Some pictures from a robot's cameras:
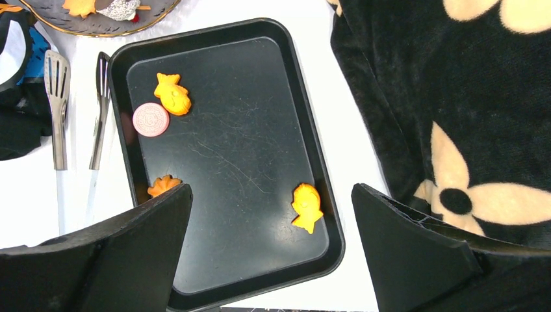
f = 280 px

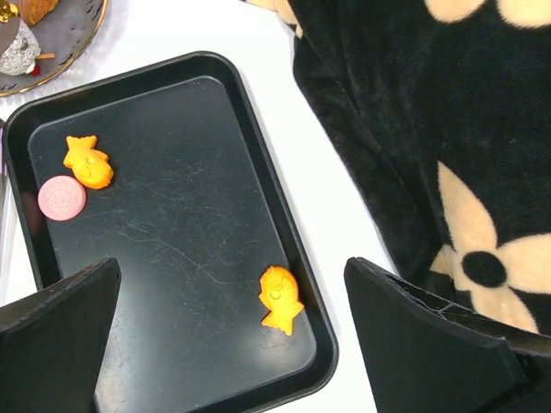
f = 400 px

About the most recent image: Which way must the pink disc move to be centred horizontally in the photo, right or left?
right

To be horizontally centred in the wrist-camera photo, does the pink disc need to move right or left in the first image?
right

